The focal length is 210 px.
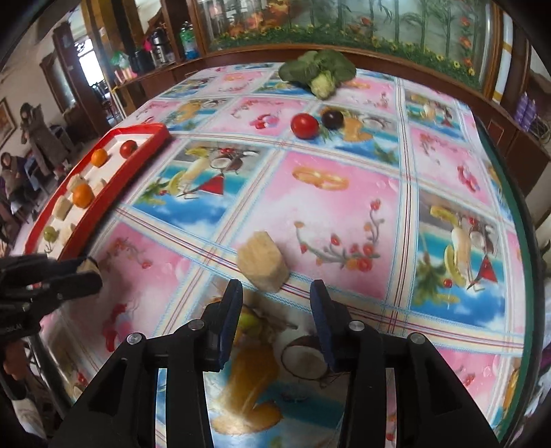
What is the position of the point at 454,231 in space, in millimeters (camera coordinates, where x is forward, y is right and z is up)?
(146, 170, -2)

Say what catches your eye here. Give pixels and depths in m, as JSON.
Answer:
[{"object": "loose tomato", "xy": [305, 125], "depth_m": 0.212}, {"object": "dark plum", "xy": [333, 118], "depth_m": 0.225}, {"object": "leafy vegetable", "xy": [319, 74], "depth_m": 0.276}, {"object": "beige block", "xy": [263, 260], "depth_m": 0.118}]

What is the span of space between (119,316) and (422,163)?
35.1cm

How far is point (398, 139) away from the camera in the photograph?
0.226m

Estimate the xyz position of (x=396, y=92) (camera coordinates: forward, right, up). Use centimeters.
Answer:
(29.8, 24.0, 26.8)

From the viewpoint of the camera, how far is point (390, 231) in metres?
0.156

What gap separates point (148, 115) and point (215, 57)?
3.528ft

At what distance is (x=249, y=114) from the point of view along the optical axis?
28.5 cm

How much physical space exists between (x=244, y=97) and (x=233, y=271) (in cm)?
33.1

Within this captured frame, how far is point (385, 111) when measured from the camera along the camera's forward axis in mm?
270

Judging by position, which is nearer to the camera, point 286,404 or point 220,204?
point 286,404

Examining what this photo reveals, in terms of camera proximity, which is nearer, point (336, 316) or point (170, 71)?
point (336, 316)

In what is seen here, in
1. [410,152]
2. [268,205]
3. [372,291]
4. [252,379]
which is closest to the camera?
[252,379]

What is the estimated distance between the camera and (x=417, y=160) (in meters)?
0.201

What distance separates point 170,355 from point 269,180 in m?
0.170

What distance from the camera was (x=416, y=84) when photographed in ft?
0.991

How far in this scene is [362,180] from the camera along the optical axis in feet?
0.617

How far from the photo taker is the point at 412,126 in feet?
0.805
